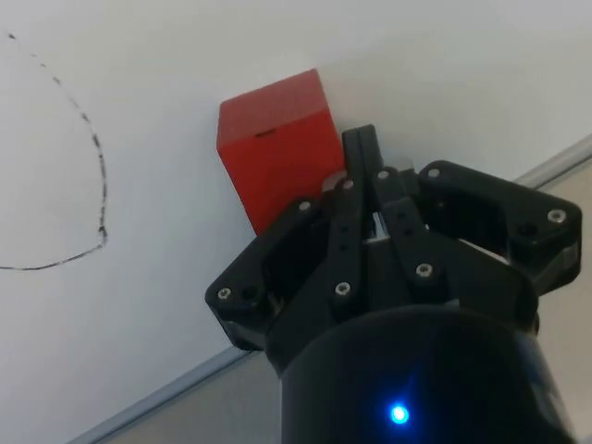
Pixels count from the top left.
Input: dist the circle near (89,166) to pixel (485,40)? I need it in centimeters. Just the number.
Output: 19.9
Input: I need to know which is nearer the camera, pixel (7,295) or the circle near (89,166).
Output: circle near (89,166)
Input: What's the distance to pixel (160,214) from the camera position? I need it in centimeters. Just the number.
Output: 30.1
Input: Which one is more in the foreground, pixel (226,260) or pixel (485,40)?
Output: pixel (485,40)
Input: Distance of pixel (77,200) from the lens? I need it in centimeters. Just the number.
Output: 29.2
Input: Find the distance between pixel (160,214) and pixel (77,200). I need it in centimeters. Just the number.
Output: 4.2
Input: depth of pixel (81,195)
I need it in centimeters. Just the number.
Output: 29.0
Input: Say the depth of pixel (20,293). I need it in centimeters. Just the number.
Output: 32.5
